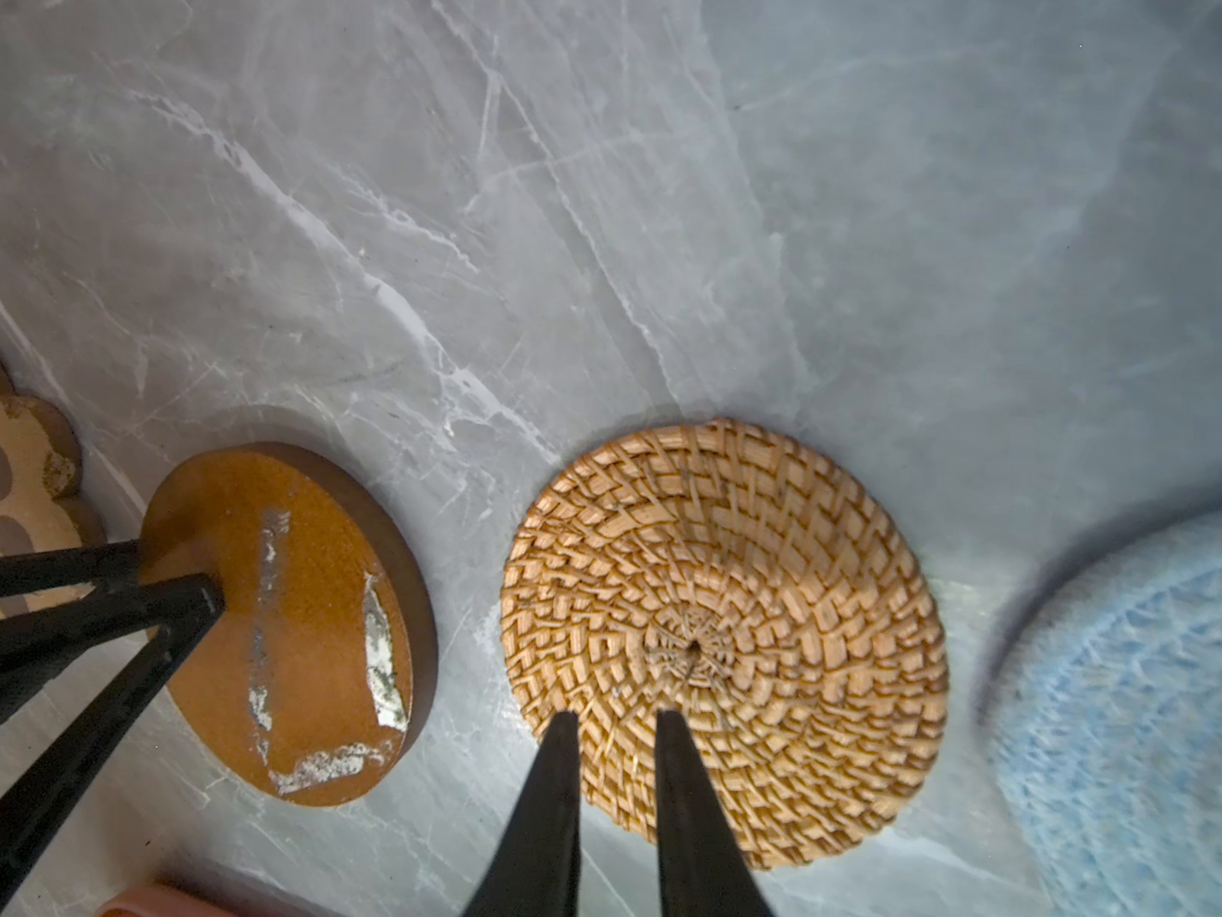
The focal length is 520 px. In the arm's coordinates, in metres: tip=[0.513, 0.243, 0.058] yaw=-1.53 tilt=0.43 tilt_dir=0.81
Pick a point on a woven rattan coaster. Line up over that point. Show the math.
Woven rattan coaster: pixel (716, 587)
Where the gripper would land: (662, 640)
Error right in the picture: about 0.013 m
Error up in the picture: about 0.014 m
Picture right, in the arm's axes = (cos(yaw), sin(yaw)) = (cos(-1.53), sin(-1.53)) = (0.041, -0.999)
Picture up, in the arm's axes = (-sin(yaw), cos(yaw)) = (0.999, 0.041)
Move = error right * picture right + error up * picture up = 0.013 * (0.041, -0.999) + 0.014 * (0.999, 0.041) = (0.015, -0.012) m
Goal = tip + move = (0.513, 0.243) + (0.015, -0.012) = (0.528, 0.231) m
Length of the move = sqrt(0.015^2 + (-0.012)^2) = 0.019 m
Already lined up (within 0.02 m)? 0.019 < 0.02, so yes
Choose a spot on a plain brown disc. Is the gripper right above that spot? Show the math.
Plain brown disc: pixel (304, 685)
Where the gripper would land: (662, 640)
Error right in the picture: about -0.109 m
Error up in the picture: about -0.028 m
Picture right, in the arm's axes = (cos(yaw), sin(yaw)) = (cos(-1.53), sin(-1.53)) = (0.041, -0.999)
Picture up, in the arm's axes = (-sin(yaw), cos(yaw)) = (0.999, 0.041)
Move = error right * picture right + error up * picture up = -0.109 * (0.041, -0.999) + (-0.028) * (0.999, 0.041) = (-0.032, 0.108) m
Goal = tip + move = (0.513, 0.243) + (-0.032, 0.108) = (0.481, 0.351) m
Length of the move = sqrt((-0.032)^2 + 0.108^2) = 0.113 m
Lined up (within 0.02 m)? 0.113 >= 0.02, so no
